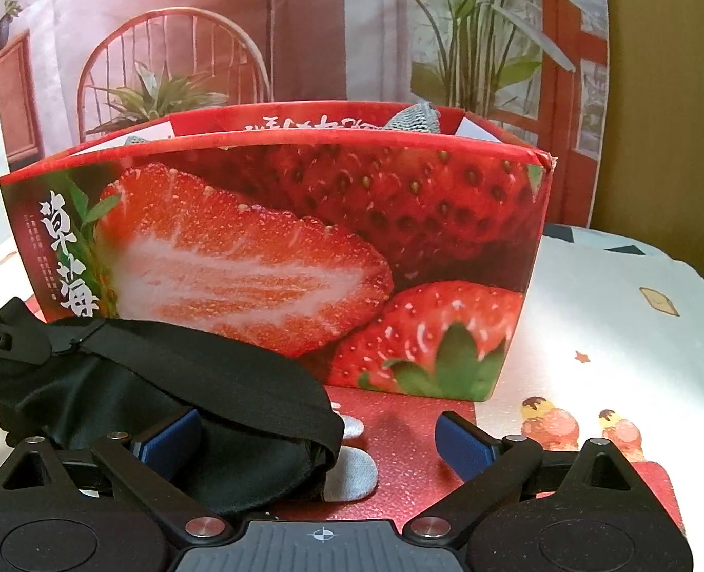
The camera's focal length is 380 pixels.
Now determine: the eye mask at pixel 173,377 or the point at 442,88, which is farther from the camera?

point at 442,88

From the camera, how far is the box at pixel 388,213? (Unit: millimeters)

149

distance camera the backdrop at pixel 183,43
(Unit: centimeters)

50.6

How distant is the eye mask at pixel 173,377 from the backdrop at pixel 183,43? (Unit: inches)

24.1

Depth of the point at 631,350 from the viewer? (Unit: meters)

0.234

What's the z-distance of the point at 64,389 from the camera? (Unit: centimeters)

13.6

